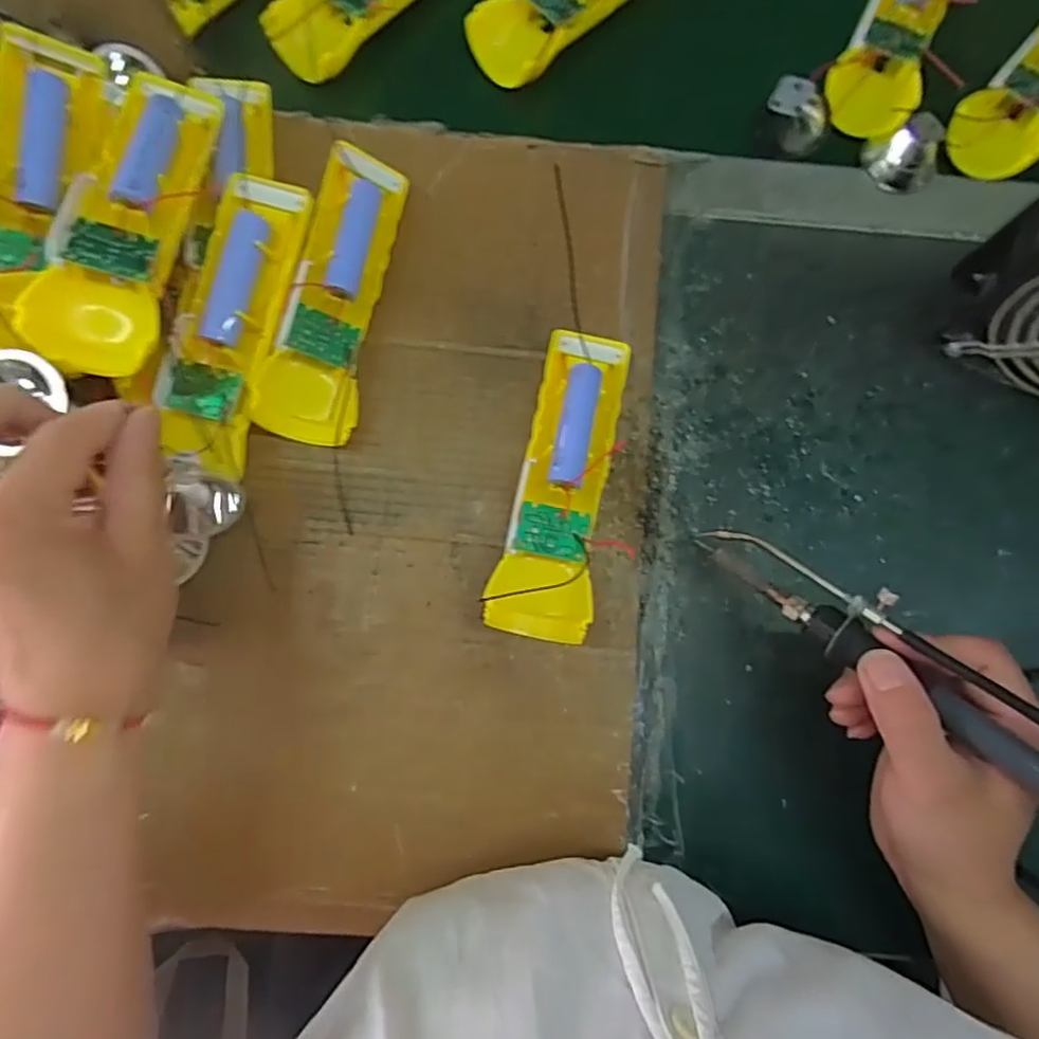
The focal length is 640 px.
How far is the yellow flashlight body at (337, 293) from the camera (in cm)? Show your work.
Opposite edges: (359, 148), (296, 441)
Actual size ≈ 15.9 cm
Apparent size = √((359 - 296)² + (441 - 148)²) = 300 px
Depth = focal length · actual size / apparent size = 640 · 15.9 / 300 = 33.9 cm
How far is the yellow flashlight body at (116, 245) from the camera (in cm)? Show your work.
Opposite edges: (200, 92), (63, 371)
Actual size ≈ 14.4 cm
Apparent size = √((200 - 63)² + (371 - 92)²) = 311 px
Depth = focal length · actual size / apparent size = 640 · 14.4 / 311 = 29.6 cm
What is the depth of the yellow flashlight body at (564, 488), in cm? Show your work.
Opposite edges: (598, 336), (530, 639)
Actual size ≈ 16.0 cm
Apparent size = √((598 - 530)² + (639 - 336)²) = 311 px
Depth = focal length · actual size / apparent size = 640 · 16.0 / 311 = 32.9 cm
